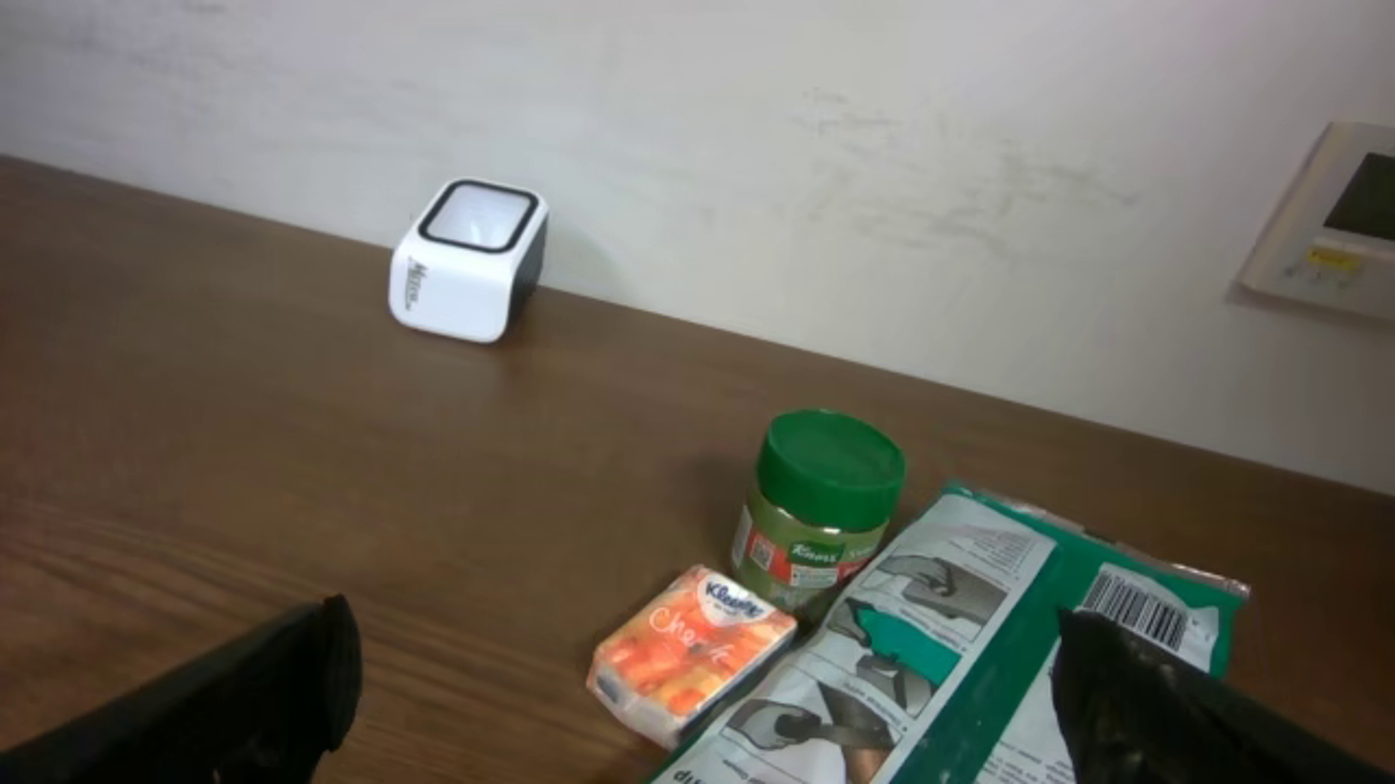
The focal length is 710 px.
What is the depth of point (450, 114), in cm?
59.5
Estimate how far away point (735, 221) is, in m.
0.594
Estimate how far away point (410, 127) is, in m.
0.606
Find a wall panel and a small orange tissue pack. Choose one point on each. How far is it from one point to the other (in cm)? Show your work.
Wall panel: pixel (1330, 218), depth: about 51.2 cm
Small orange tissue pack: pixel (694, 641), depth: about 28.7 cm
Difference in the image plane: about 51.9 cm
Depth difference = 51.2 - 28.7 = 22.5 cm
Straight-line distance = sqrt(difference in the image plane^2 + depth difference^2) = sqrt(51.9^2 + 22.5^2) = 56.6 cm
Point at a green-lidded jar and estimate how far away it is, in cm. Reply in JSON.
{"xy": [827, 512], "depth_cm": 30.4}
